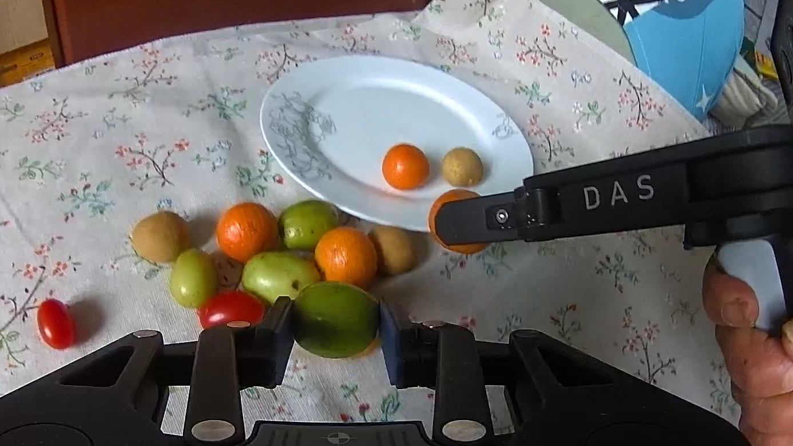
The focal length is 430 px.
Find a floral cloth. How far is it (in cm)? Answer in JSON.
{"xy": [38, 180], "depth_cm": 24.0}
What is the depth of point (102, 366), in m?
0.078
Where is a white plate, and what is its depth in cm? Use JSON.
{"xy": [331, 120], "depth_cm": 31.4}
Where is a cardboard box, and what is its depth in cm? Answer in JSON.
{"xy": [2, 32], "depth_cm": 35.1}
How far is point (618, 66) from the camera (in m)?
0.312
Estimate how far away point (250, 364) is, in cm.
9.9
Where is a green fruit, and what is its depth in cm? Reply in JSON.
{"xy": [334, 317], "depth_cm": 13.7}
